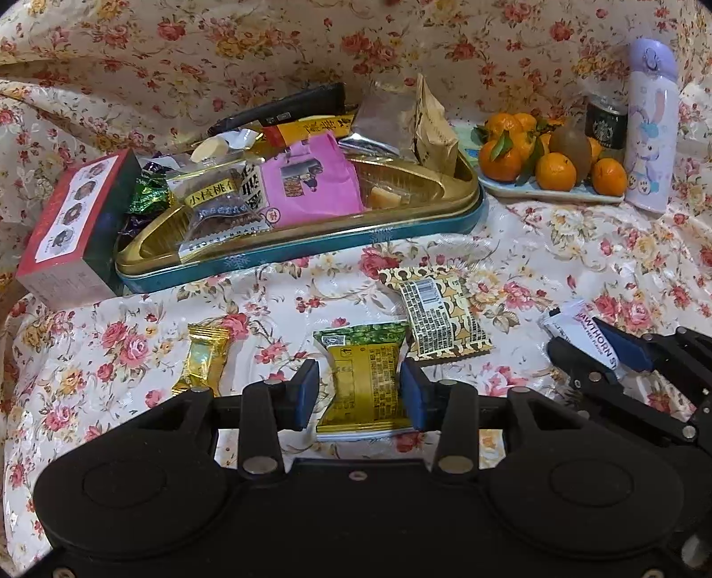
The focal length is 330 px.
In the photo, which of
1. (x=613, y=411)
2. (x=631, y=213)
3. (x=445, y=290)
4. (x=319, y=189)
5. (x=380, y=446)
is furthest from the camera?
(x=631, y=213)

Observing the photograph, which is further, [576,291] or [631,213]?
[631,213]

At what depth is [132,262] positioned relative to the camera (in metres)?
0.206

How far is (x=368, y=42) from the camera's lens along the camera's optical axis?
25.7 cm

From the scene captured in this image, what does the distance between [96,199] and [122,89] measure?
0.152 m

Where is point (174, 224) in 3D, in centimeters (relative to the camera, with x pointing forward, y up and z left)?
(22.5, 5.0, 14.2)

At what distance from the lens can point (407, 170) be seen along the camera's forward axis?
23.6 centimetres

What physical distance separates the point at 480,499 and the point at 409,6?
0.342 metres

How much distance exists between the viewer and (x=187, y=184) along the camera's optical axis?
21.1cm

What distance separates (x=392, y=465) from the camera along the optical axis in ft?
0.200

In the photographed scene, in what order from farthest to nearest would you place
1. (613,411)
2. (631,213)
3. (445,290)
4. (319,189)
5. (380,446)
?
(631,213), (319,189), (445,290), (380,446), (613,411)

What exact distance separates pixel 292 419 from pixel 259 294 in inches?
5.36

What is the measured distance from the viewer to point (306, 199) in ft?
0.733

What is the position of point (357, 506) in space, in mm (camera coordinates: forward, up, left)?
(50, -39, 0)

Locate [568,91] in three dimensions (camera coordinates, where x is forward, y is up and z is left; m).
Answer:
(0.282, 0.235, -0.249)

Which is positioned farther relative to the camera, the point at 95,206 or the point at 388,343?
the point at 95,206

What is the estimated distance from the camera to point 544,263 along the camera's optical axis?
220 mm

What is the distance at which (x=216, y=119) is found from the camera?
1.049 feet

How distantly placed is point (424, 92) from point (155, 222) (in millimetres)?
263

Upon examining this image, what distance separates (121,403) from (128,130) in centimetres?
29.4

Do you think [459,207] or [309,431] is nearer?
[309,431]

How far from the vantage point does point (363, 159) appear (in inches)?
9.41

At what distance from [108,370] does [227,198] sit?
0.502 ft
